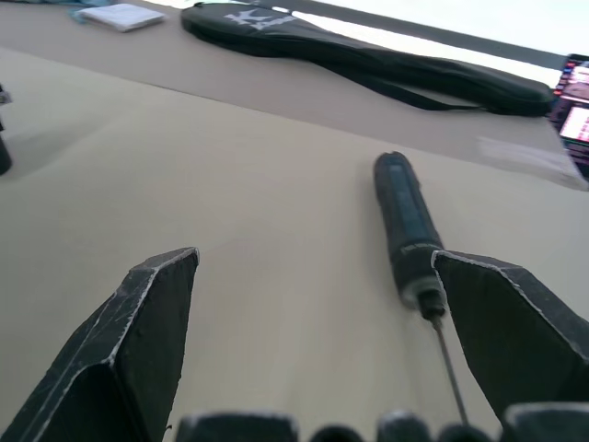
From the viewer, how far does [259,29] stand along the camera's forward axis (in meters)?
0.593

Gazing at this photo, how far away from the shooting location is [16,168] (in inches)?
12.01

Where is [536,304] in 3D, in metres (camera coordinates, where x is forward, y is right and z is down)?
(0.066, 0.043, 0.016)

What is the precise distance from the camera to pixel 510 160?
1.421ft

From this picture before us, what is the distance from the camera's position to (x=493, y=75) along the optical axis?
21.80 inches

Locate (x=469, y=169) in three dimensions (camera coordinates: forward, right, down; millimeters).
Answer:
(399, 190, -53)

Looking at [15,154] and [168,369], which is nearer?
[168,369]

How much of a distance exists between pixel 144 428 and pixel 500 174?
431 mm

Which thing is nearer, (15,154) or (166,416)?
(166,416)

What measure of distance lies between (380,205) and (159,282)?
254 mm

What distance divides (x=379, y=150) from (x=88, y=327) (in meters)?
0.378

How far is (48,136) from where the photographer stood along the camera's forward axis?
13.58 inches

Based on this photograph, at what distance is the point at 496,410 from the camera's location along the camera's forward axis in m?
0.077

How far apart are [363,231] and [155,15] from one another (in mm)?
618

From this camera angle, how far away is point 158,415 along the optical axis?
0.069m

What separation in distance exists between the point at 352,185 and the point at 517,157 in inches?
9.42

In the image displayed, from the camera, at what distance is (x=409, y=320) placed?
0.240 m

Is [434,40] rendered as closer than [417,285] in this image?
No

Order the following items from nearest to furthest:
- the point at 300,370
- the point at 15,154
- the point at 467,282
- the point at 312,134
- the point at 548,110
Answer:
the point at 467,282 → the point at 300,370 → the point at 15,154 → the point at 312,134 → the point at 548,110

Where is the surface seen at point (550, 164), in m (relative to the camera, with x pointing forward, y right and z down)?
(0.440, 0.309, -0.066)

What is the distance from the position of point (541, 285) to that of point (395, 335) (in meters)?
0.172

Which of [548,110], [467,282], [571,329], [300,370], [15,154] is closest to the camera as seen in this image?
[571,329]

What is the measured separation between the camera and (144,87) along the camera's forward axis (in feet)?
1.476
